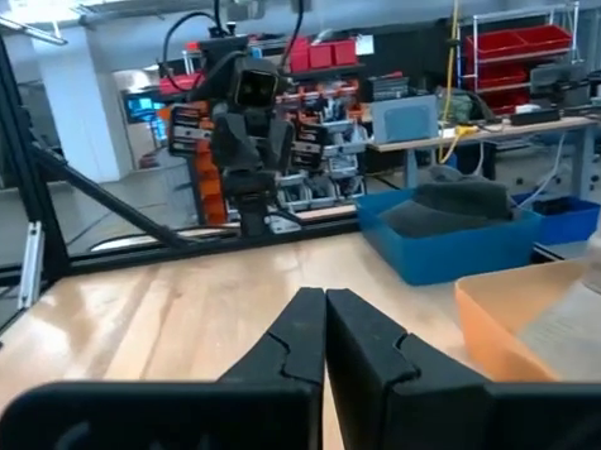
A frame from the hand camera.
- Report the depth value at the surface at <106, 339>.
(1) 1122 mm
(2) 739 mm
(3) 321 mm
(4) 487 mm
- (4)
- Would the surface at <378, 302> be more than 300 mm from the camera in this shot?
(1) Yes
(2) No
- (1)
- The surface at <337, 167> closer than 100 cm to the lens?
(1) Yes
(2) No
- (2)
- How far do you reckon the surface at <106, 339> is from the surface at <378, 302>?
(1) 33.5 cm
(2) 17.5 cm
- (1)
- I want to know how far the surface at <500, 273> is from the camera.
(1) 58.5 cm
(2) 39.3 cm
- (2)
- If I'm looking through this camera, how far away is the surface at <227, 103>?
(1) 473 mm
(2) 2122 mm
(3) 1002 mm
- (1)
